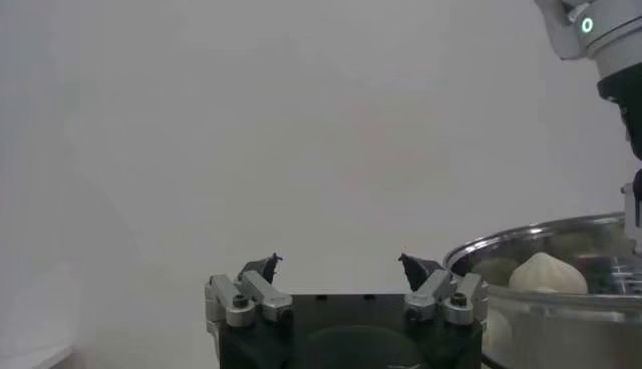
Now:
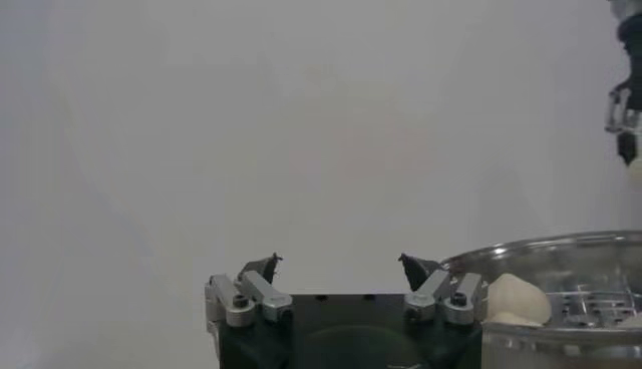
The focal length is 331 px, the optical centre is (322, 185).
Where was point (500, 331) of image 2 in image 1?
[539, 300]
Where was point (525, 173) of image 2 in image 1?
[557, 155]
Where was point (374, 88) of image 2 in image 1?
[400, 70]
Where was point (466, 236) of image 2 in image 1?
[495, 219]
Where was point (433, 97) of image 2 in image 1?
[461, 78]
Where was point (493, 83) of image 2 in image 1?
[524, 62]
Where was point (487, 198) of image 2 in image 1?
[517, 180]
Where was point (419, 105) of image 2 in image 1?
[447, 87]
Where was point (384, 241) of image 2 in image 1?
[411, 224]
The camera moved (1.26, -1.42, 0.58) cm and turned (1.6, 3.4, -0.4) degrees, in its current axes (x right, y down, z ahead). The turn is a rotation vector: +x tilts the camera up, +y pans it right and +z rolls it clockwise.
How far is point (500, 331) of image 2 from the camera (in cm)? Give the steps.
In image 1: (539, 300)
Lens distortion: small
Without the rotation = (539, 300) rotated by (-1.6, -3.4, 0.4) degrees = (513, 308)
Disparity in y = 308 - 331 = -23 px
Pixels from centre = 308 - 185 = 123 px
Depth = (focal length * move down - pixels from centre * move ahead) / disparity = (331 * (-1.42) - 123 * 0.58) / (-23) = (-470.02 - 71.34) / (-23) = -541.36 / (-23) = 23.5 cm
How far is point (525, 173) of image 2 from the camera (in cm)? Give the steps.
In image 1: (557, 155)
Lens distortion: small
Without the rotation = (557, 155) rotated by (-1.6, -3.4, 0.4) degrees = (528, 167)
Disparity in y = 167 - 173 = -6 px, too small to triangulate
Depth ≈ 69.2 cm
